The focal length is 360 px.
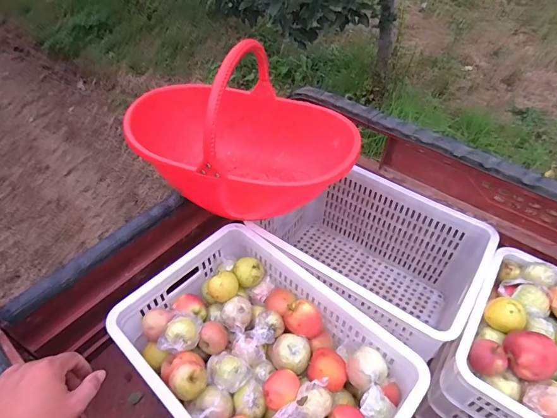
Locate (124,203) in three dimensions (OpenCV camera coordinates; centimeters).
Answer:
(-85.3, -3.0, 201.9)

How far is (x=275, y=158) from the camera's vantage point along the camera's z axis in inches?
39.30

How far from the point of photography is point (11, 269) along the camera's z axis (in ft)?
5.597

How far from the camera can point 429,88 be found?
2597mm

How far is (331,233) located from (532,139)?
1732 millimetres

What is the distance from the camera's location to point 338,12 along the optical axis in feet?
5.102

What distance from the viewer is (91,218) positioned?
6.337 ft

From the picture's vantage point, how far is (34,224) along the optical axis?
1.885 metres

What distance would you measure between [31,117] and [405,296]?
2556 millimetres

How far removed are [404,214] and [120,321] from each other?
0.750 meters

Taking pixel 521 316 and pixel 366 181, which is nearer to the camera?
pixel 521 316

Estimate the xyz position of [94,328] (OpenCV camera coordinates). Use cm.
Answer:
(-45.7, 29.7, 90.3)

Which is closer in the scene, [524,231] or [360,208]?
[524,231]

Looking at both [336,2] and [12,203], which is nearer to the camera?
[336,2]

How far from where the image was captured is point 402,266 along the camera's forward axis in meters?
1.112

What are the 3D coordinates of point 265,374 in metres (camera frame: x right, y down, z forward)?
(-0.026, 0.329, 0.725)

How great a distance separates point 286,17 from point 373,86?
89.6 centimetres

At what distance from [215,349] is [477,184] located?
27.91 inches

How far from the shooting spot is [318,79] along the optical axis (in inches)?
102.82

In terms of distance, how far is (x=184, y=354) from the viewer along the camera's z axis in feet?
2.414

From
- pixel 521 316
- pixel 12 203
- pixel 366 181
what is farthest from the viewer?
pixel 12 203

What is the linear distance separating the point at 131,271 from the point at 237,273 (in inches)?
11.39

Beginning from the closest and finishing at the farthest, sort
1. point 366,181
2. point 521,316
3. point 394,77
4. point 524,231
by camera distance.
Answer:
point 521,316 → point 524,231 → point 366,181 → point 394,77
